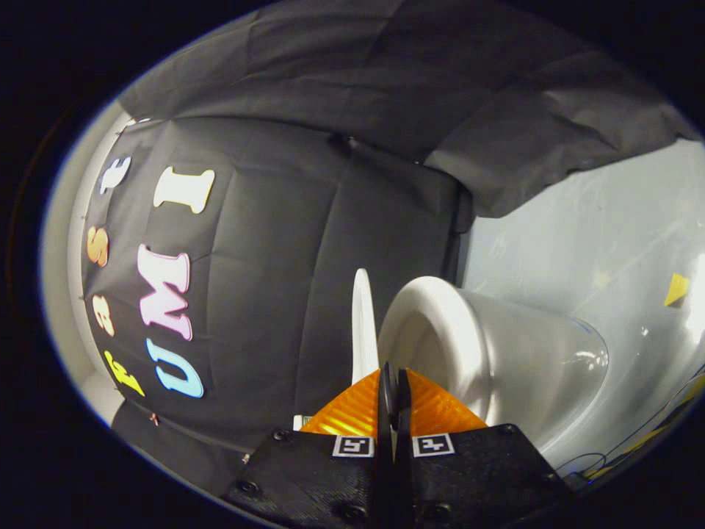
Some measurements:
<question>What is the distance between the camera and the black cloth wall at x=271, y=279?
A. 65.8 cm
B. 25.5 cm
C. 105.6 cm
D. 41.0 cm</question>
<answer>A</answer>
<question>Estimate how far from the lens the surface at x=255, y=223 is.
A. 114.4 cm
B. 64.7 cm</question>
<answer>B</answer>
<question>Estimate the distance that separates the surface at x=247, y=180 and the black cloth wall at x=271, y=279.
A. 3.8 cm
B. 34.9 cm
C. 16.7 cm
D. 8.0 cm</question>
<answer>B</answer>
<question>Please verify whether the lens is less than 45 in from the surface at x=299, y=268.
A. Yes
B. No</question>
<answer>A</answer>
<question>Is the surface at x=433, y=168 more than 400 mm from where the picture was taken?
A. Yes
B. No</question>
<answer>A</answer>
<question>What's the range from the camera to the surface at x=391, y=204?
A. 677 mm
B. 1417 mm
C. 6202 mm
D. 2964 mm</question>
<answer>A</answer>
